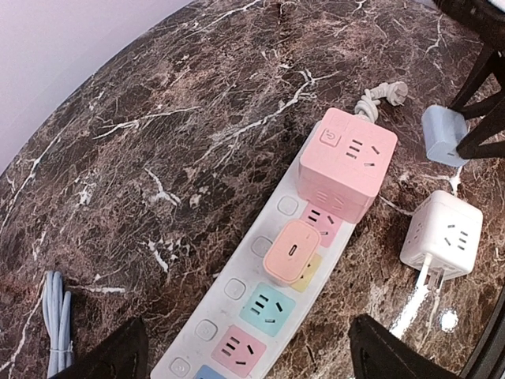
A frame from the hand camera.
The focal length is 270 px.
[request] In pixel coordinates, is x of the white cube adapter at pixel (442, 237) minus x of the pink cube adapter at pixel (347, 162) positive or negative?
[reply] positive
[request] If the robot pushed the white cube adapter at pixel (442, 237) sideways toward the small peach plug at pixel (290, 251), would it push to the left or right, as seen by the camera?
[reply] left
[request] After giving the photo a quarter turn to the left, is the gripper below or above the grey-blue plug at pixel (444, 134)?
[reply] below
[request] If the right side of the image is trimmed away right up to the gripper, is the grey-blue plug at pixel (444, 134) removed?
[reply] yes
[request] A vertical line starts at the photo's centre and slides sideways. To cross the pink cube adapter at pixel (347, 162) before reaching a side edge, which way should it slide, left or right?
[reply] right
